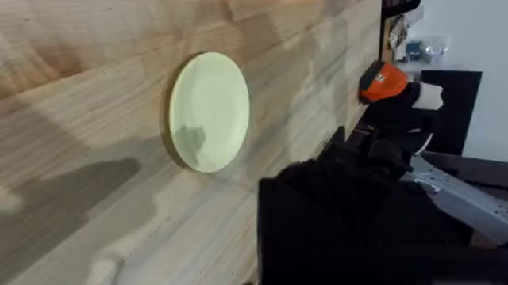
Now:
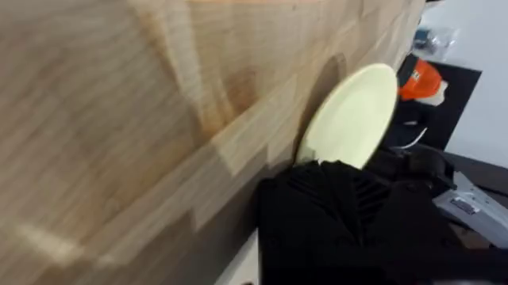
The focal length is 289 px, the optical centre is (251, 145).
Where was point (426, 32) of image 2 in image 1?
[418, 44]
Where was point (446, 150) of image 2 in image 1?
[464, 156]
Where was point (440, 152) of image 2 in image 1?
[455, 156]
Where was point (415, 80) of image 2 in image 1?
[379, 82]
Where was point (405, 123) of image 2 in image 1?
[409, 131]
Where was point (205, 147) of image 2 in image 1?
[30, 92]
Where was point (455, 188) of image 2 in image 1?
[411, 170]
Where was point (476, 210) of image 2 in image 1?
[437, 190]
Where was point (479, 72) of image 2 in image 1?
[479, 73]
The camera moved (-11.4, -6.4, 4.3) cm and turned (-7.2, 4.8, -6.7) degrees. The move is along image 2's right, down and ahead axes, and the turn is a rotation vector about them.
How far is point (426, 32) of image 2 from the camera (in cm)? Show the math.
Match in image 1: (418, 44)
Lens distortion: small
With the camera's turn undone = (418, 44) rotated by (7.2, -4.8, 6.7) degrees = (407, 26)
Disparity in x = 407 − 426 = -19 px
Pixels from centre = 407 − 251 = 156 px
Depth = (focal length × move right − pixels from centre × move ahead) / disparity = (289 × (-11.4) − 156 × 4.3) / (-19) = (-3294.6 − 670.8) / (-19) = -3965.4 / (-19) = 208.7 cm
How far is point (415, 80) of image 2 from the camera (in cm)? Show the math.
Match in image 1: (379, 82)
Lens distortion: small
With the camera's turn undone = (379, 82) rotated by (7.2, -4.8, 6.7) degrees = (363, 60)
Disparity in x = 363 − 415 = -52 px
Pixels from centre = 363 − 251 = 112 px
Depth = (focal length × move right − pixels from centre × move ahead) / disparity = (289 × (-11.4) − 112 × 4.3) / (-52) = (-3294.6 − 481.6) / (-52) = -3776.2 / (-52) = 72.6 cm
